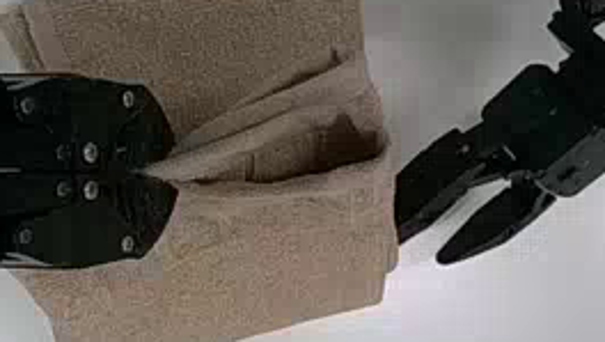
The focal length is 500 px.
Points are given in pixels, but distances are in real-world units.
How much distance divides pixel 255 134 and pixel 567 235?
1.119ft

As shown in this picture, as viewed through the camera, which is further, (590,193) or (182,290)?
(590,193)

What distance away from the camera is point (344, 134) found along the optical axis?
300 millimetres

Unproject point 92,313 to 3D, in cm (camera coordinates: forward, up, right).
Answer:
(29.5, -8.1, -11.9)

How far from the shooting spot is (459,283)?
427 millimetres

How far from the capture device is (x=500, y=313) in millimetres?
463

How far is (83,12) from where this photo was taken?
247 mm

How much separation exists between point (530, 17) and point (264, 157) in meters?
0.220

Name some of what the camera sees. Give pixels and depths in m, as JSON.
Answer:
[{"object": "brown towel", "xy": [230, 274], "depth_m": 0.310}]

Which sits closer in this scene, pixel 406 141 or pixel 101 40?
pixel 101 40

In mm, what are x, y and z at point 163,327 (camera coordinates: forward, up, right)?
(314, -96, -84)

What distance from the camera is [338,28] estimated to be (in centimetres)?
29.0

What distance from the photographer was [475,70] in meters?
0.347

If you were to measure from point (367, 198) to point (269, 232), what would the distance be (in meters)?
0.063

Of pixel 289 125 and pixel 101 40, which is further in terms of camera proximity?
pixel 289 125

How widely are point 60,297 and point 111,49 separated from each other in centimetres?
13.7

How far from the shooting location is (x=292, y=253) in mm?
314

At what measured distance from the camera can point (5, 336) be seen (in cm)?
30.4
